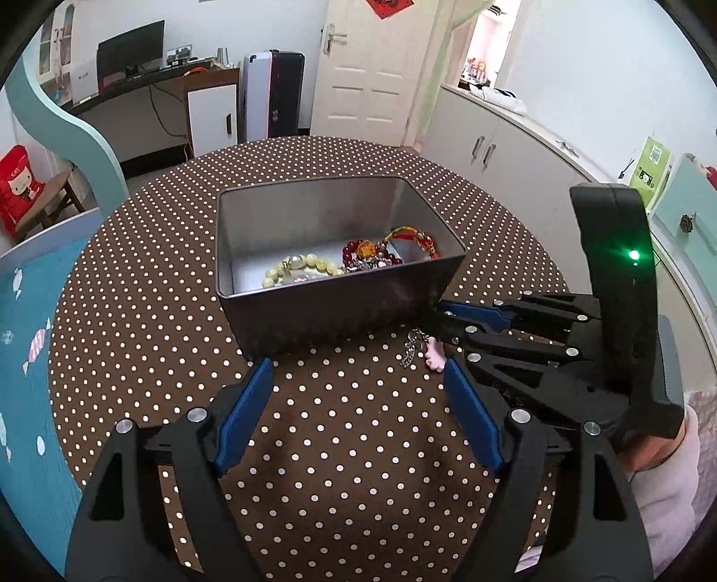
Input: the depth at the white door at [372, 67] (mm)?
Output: 1542 mm
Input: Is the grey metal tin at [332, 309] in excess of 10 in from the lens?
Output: No
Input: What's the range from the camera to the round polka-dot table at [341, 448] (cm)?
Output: 14 cm
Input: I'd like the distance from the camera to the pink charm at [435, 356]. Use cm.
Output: 18 cm
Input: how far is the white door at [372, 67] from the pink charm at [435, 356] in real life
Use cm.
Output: 215 cm
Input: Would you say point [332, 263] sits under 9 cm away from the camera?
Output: No
